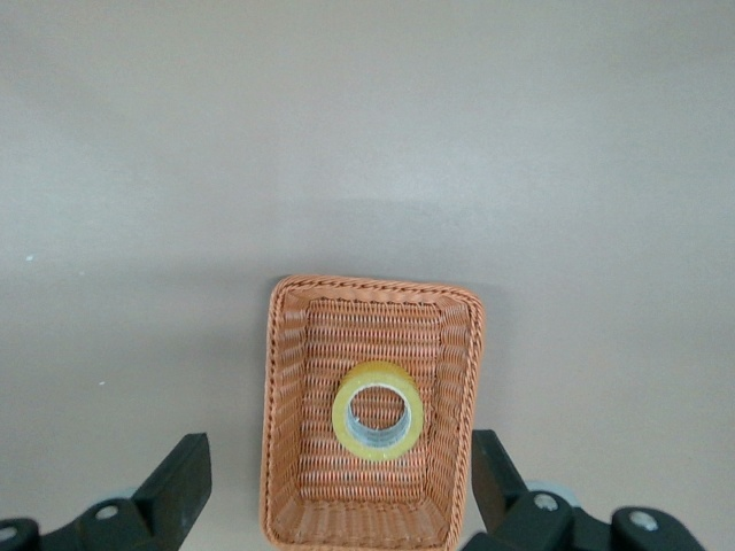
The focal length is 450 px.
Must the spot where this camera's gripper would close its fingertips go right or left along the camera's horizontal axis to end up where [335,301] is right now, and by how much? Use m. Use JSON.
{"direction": "left", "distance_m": 0.032}

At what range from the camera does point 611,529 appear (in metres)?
0.098

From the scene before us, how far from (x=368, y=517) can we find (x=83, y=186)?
55.6 centimetres

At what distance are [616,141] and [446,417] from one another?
400 millimetres

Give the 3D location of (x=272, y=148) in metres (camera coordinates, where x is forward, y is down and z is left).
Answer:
(0.545, -0.158, 0.120)

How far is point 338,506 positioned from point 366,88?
1.765ft

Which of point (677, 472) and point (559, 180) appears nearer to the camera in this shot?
point (559, 180)

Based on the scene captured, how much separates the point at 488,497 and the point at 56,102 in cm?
65.0

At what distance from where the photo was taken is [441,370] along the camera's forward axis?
0.563 meters

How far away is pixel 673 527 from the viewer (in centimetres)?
9.3

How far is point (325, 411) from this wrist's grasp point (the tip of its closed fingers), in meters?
0.432

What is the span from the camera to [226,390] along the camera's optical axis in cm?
57.8

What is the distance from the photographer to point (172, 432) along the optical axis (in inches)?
22.97

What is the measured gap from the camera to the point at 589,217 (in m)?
0.553

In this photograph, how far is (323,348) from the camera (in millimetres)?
567

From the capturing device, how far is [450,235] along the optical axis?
0.556 metres

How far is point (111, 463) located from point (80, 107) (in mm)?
460

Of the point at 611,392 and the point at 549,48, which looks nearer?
the point at 549,48

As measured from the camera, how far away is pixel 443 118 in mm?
541

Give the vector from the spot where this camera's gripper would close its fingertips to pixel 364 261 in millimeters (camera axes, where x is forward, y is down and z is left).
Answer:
(396, -80, -4)

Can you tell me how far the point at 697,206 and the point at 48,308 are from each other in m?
0.834

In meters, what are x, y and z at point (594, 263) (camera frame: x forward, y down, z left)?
(0.559, -0.018, -0.283)

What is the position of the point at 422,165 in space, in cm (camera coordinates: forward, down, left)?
(54.7, -13.7, -6.4)

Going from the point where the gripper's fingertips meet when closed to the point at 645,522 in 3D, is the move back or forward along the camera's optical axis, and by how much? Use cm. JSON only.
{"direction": "back", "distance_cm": 7.1}
